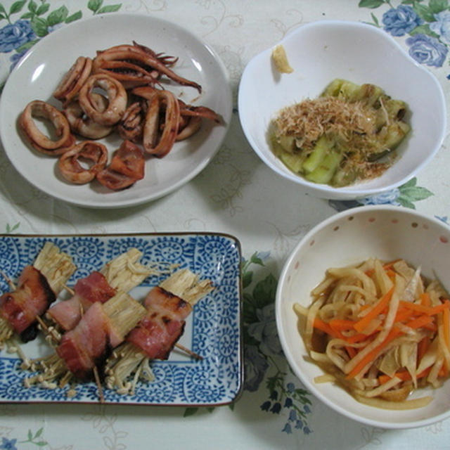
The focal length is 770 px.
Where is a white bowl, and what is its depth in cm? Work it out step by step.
Pixel: (356, 67)
Edges: (244, 72), (445, 119)
Size in the image = sqrt((445 - 244)^2 + (119 - 72)^2) = 206 px
Real size ≈ 16.0 cm
Distance = focal length * real size / size in the image = 770 * 16.0 / 206 = 59.8 cm
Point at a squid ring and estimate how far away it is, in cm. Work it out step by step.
Pixel: (167, 125)
Edges: (156, 157), (166, 91)
Size in the image = sqrt((166 - 156)^2 + (157 - 91)^2) = 67 px
Real size ≈ 5.1 cm
Distance = focal length * real size / size in the image = 770 * 5.1 / 67 = 58.6 cm
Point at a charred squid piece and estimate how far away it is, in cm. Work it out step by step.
Pixel: (135, 67)
Edges: (95, 57), (200, 85)
Size in the image = sqrt((200 - 95)^2 + (85 - 57)^2) = 109 px
Real size ≈ 8.6 cm
Distance = focal length * real size / size in the image = 770 * 8.6 / 109 = 60.8 cm
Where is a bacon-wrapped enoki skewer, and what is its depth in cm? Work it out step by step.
Pixel: (156, 330)
Edges: (114, 387), (195, 275)
Size in the image = sqrt((195 - 114)^2 + (387 - 275)^2) = 138 px
Real size ≈ 9.7 cm
Distance = focal length * real size / size in the image = 770 * 9.7 / 138 = 54.1 cm
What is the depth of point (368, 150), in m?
0.572
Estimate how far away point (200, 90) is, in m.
0.620
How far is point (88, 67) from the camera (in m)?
0.612
